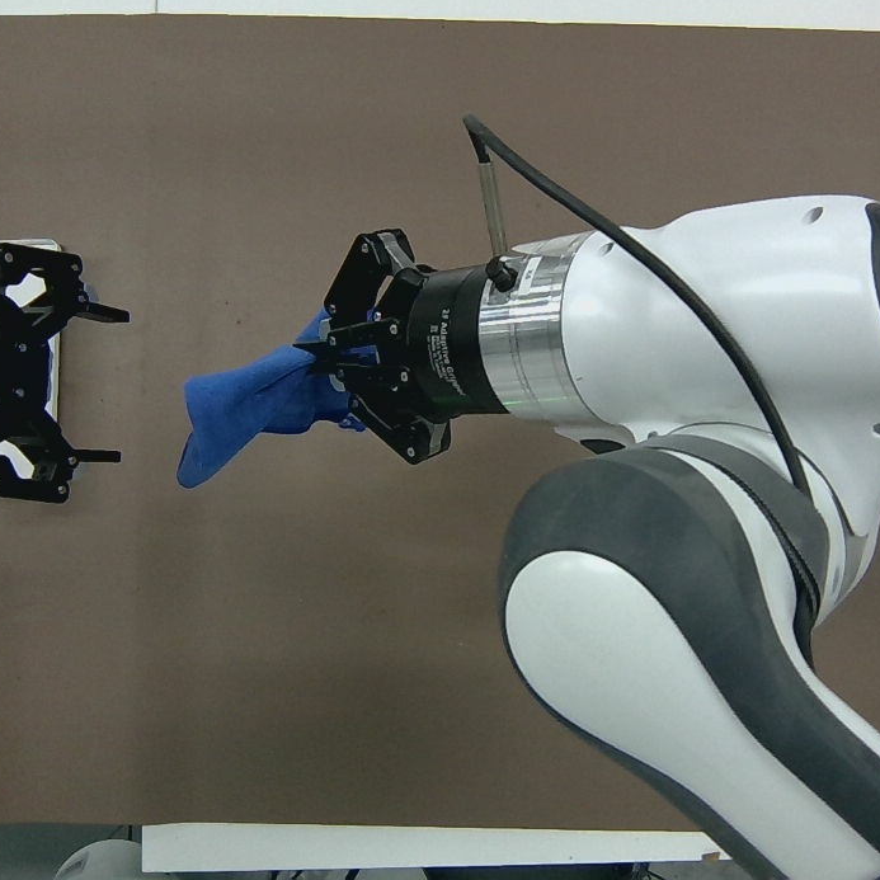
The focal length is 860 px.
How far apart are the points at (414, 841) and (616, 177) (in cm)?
67.7
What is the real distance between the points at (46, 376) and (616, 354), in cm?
35.1
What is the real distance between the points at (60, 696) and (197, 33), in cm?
66.7
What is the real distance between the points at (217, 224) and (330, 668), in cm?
45.6
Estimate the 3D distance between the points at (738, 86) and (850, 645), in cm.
56.9
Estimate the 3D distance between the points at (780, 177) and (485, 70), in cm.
31.8
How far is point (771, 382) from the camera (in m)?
0.310
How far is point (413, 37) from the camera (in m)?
0.881
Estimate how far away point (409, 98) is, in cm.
88.1
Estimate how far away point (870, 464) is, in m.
0.320
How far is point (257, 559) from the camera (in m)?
0.842
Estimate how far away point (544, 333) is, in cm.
36.2
